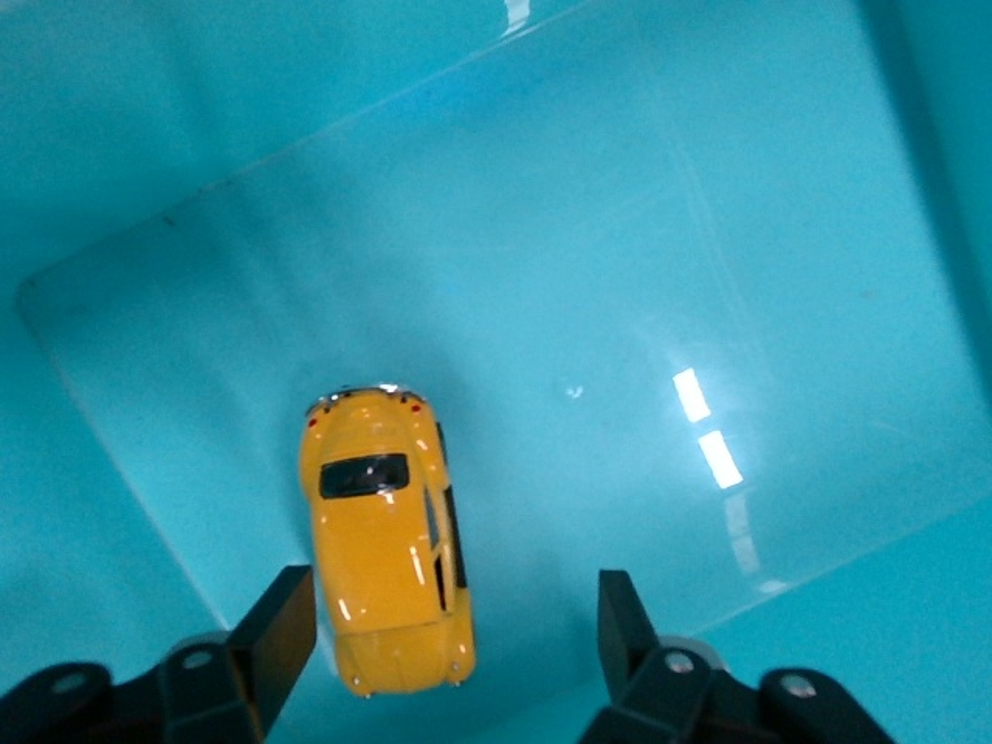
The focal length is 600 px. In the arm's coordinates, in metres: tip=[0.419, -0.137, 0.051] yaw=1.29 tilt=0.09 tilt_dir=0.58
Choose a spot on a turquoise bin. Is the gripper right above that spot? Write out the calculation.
Turquoise bin: pixel (141, 93)
Going straight down, the gripper lands at: (459, 549)
Gap right in the picture ≈ -0.066 m
Gap up in the picture ≈ 0.126 m
Picture right, in the arm's axes = (cos(yaw), sin(yaw)) = (cos(1.29), sin(1.29)) = (0.277, 0.961)
Picture up, in the arm's axes = (-sin(yaw), cos(yaw)) = (-0.961, 0.277)
Move = gap right × picture right + gap up × picture up = -0.066 × (0.277, 0.961) + 0.126 × (-0.961, 0.277) = (-0.139, -0.029) m
New position = tip + move = (0.419, -0.137) + (-0.139, -0.029) = (0.280, -0.166) m
Length of the move = √((-0.139)² + (-0.029)²) = 0.142 m
Lined up (within 0.02 m)? 0.142 ≥ 0.02, so no
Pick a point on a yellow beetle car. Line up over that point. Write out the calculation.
Yellow beetle car: pixel (383, 543)
Going straight down, the gripper lands at: (459, 549)
Gap right in the picture ≈ -0.021 m
Gap up in the picture ≈ 0.009 m
Picture right, in the arm's axes = (cos(yaw), sin(yaw)) = (cos(1.29), sin(1.29)) = (0.277, 0.961)
Picture up, in the arm's axes = (-sin(yaw), cos(yaw)) = (-0.961, 0.277)
Move = gap right × picture right + gap up × picture up = -0.021 × (0.277, 0.961) + 0.009 × (-0.961, 0.277) = (-0.014, -0.018) m
New position = tip + move = (0.419, -0.137) + (-0.014, -0.018) = (0.405, -0.155) m
Length of the move = √((-0.014)² + (-0.018)²) = 0.023 m
Lined up before moving (within 0.02 m)? 0.023 ≥ 0.02, so no
